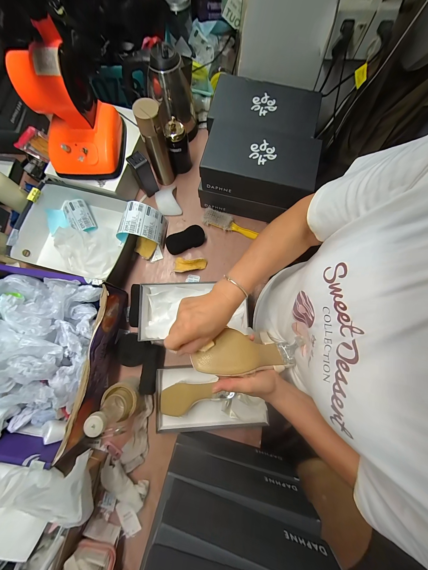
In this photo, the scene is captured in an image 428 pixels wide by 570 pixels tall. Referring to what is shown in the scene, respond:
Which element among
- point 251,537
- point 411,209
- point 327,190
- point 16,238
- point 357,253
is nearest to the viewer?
point 411,209

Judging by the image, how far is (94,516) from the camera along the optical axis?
514 mm

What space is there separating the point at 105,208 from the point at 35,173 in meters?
0.257

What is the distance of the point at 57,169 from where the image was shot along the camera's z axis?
55.5cm

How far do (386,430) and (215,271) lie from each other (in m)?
0.525

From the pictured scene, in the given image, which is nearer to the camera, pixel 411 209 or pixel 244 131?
pixel 411 209

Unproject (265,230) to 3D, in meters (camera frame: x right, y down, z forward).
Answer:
(0.087, -0.091, 0.334)

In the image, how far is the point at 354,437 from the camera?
21.2 cm

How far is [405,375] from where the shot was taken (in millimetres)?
171

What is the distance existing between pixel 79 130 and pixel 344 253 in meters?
0.677

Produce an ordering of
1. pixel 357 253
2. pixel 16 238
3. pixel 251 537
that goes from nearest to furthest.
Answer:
pixel 357 253
pixel 251 537
pixel 16 238

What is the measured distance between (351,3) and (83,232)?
903 mm

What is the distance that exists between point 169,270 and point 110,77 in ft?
2.128

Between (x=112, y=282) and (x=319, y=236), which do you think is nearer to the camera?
(x=319, y=236)

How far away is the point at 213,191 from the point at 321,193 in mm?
374

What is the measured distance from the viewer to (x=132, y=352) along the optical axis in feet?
1.853

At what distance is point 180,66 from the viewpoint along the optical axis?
0.555 m

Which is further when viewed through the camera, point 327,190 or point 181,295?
point 181,295

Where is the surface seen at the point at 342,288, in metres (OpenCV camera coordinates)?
(0.145, 0.004, 0.224)

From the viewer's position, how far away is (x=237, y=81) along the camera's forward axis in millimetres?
568

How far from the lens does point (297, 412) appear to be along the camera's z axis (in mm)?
317

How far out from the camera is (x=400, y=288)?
6.96 inches

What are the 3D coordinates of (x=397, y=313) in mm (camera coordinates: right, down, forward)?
(163, 26, 177)
